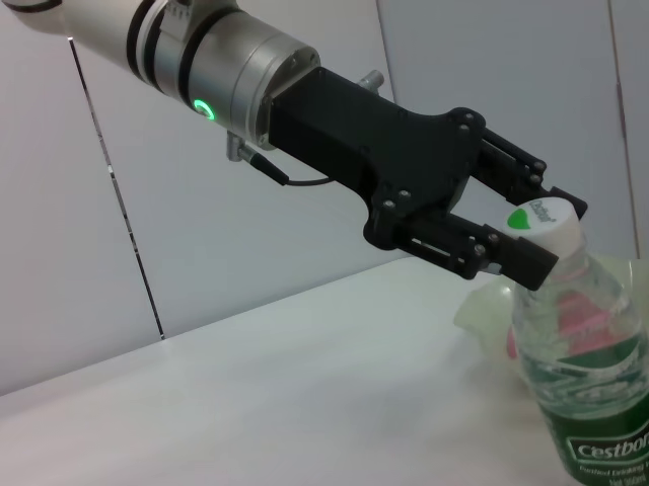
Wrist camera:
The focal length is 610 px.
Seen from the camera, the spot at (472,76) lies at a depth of 0.739 m.
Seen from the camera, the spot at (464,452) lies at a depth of 0.424 m.
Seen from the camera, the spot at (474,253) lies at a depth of 0.264 m.
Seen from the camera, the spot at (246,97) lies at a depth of 0.291 m.
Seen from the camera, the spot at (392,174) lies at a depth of 0.276 m.
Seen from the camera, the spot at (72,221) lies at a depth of 0.756 m.
